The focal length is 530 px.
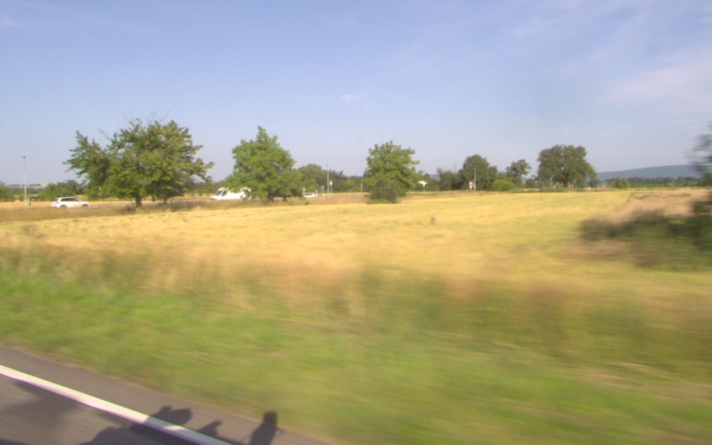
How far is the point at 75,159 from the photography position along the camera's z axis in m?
37.2

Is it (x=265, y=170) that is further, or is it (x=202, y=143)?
(x=265, y=170)

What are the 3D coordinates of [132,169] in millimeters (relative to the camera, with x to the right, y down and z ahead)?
(-16596, -3758, 37670)

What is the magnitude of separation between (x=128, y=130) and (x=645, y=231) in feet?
111

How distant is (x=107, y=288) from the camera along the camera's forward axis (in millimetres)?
8177

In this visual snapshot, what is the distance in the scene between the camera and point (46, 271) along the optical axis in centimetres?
973

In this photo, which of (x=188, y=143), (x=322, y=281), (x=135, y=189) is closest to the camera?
(x=322, y=281)

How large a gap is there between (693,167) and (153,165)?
34.5 m

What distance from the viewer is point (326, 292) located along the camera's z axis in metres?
6.64

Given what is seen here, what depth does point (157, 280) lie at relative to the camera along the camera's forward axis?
27.2 feet

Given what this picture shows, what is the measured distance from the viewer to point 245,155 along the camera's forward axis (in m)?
51.0

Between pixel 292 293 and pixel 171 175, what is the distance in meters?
34.0

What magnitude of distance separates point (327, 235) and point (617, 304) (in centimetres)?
1213

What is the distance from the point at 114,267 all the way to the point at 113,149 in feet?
103

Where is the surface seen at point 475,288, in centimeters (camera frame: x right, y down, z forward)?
(124, 65, 564)

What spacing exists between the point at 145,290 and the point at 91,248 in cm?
257

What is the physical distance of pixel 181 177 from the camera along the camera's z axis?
4200cm

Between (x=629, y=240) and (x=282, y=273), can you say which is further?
(x=629, y=240)

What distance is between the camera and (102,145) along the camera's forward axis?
37.7m

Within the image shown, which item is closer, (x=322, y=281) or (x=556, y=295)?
(x=556, y=295)

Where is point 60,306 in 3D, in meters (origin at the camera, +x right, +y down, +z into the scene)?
(-4.12, 1.12, 7.08)

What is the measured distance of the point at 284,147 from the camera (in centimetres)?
5268

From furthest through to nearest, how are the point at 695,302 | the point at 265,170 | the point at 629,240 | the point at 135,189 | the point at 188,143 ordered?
1. the point at 265,170
2. the point at 188,143
3. the point at 135,189
4. the point at 629,240
5. the point at 695,302
